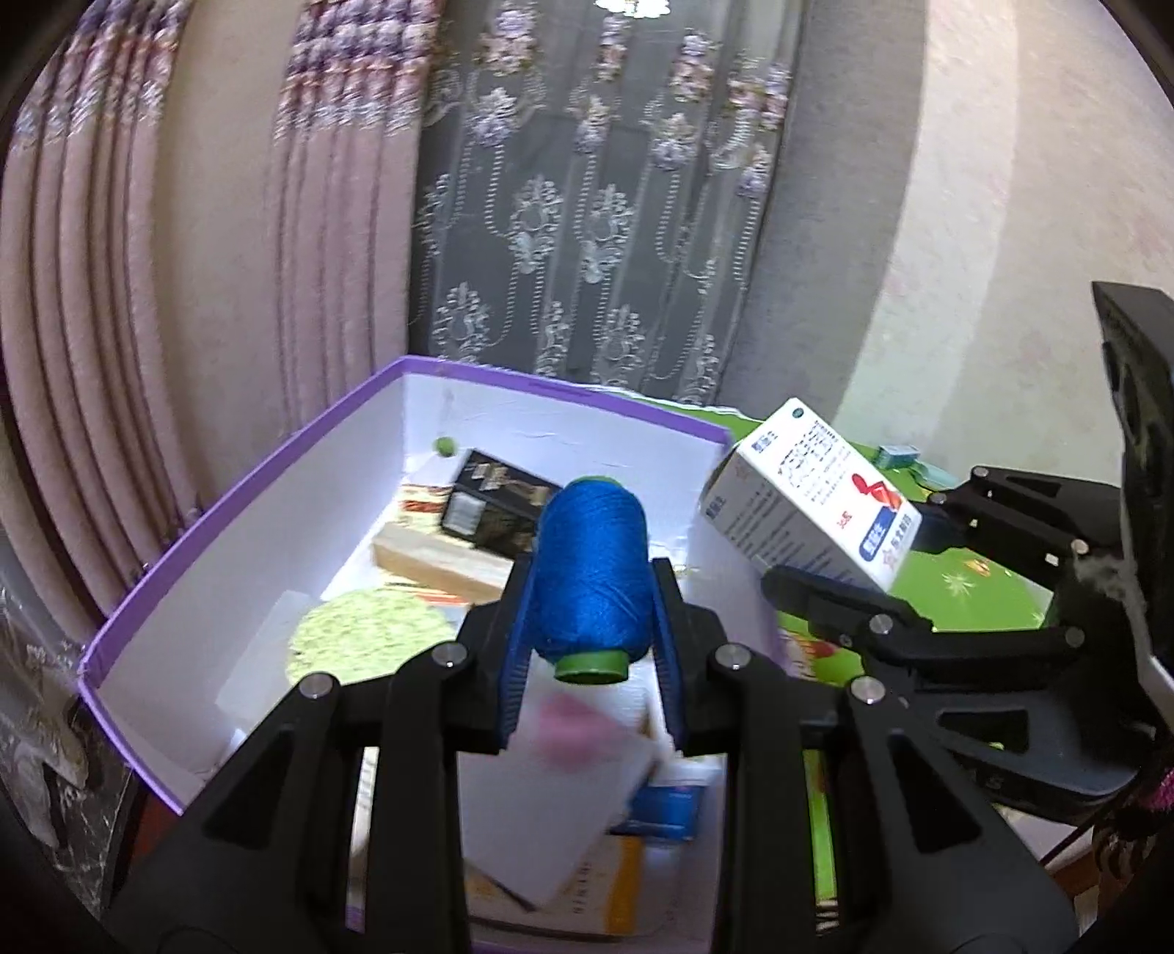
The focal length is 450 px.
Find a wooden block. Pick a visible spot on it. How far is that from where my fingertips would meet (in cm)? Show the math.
Where the fingertips would meet: pixel (586, 595), depth ≈ 13.1 cm
Wooden block: pixel (442, 564), depth ≈ 24.1 cm
Forward = object depth − fingertip depth = 24.1 − 13.1 = 11.0 cm
Right of the fingertips ≈ -8.2 cm
Down from the fingertips ≈ 1.4 cm
Distance = √(forward² + right² + down²) = √(11.0² + (-8.2)² + 1.4²) = 13.8 cm
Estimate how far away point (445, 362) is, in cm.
32.3
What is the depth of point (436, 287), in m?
0.92
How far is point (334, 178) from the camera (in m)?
0.63
